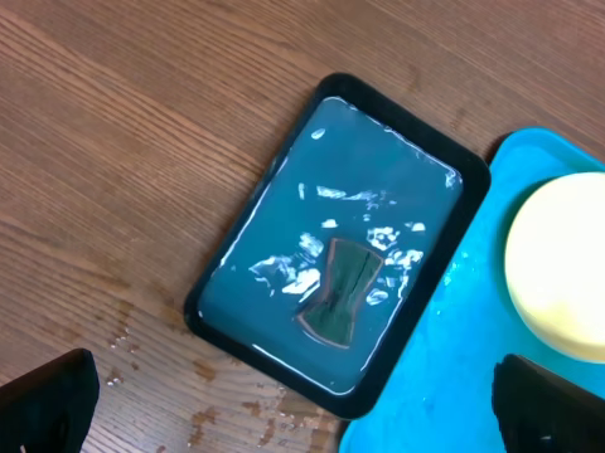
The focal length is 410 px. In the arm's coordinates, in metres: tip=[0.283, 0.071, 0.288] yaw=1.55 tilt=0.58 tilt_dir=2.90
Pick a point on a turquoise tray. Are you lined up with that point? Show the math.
Turquoise tray: pixel (430, 415)
Going straight down, the gripper lands at: (252, 295)
Offset right in the picture ≈ 0.173 m
Offset up in the picture ≈ -0.115 m
Picture right, in the arm's axes = (cos(yaw), sin(yaw)) = (cos(1.55), sin(1.55)) = (0.021, 1.000)
Picture up, in the arm's axes = (-sin(yaw), cos(yaw)) = (-1.000, 0.021)
Move = offset right × picture right + offset up × picture up = 0.173 × (0.021, 1.000) + (-0.115) × (-1.000, 0.021) = (0.119, 0.171) m
Target = tip + move = (0.283, 0.071) + (0.119, 0.171) = (0.402, 0.242) m
Length of the move = √(0.119² + 0.171²) = 0.208 m
Lined up (within 0.02 m)? 0.208 ≥ 0.02, so no
